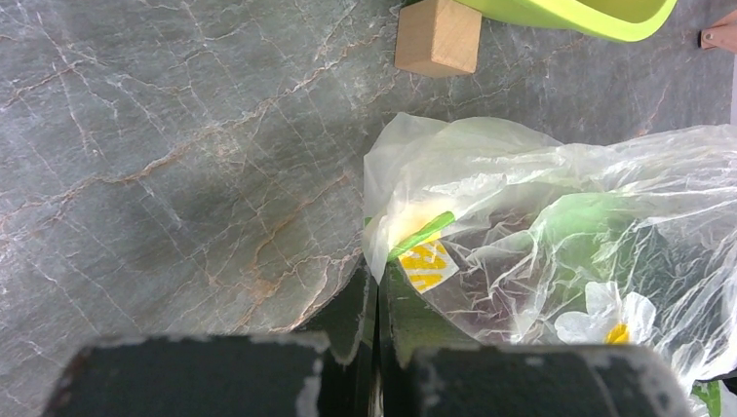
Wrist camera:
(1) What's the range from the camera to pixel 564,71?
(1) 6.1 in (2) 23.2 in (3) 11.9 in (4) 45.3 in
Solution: 3
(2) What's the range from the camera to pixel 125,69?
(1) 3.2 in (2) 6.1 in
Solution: 2
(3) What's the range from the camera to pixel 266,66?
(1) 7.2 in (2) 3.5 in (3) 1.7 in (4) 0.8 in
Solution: 1
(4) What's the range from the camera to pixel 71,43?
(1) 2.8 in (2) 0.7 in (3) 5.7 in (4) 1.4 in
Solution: 3
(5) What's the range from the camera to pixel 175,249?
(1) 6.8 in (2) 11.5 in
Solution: 1
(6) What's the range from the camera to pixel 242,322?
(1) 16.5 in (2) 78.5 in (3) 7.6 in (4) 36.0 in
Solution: 3
